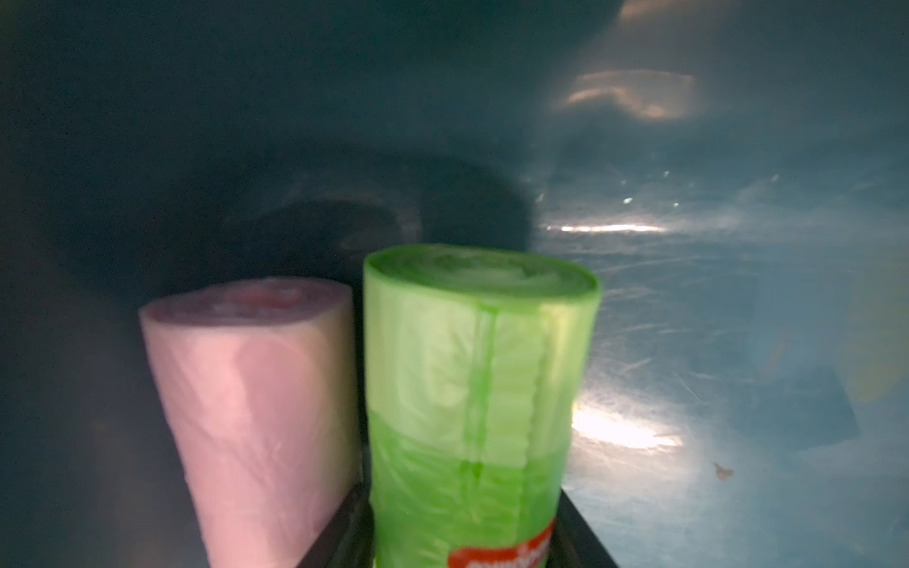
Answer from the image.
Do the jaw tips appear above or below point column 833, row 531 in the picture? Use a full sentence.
In the picture, the jaw tips are above point column 833, row 531.

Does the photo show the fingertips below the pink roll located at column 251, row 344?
Yes.

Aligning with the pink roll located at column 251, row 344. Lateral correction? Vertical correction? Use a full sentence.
Aiming the tool tip at the pink roll located at column 251, row 344 without moving forward requires 0.041m left and 0.051m up.

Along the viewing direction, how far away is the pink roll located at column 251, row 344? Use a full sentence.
The z-distance from the camera to the pink roll located at column 251, row 344 is 0.065m.

